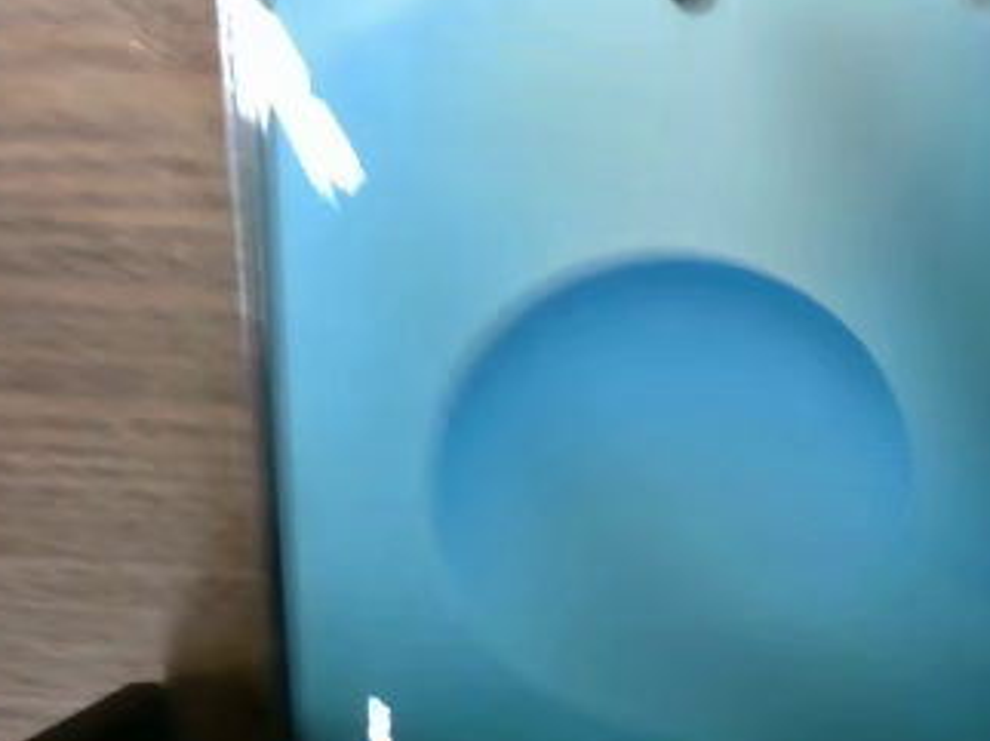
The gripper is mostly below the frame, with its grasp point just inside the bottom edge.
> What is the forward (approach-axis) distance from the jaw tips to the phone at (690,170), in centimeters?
around 0.7cm
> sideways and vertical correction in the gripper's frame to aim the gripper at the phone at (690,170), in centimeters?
right: 0.4cm, up: 5.3cm
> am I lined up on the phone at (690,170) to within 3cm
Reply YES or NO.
NO
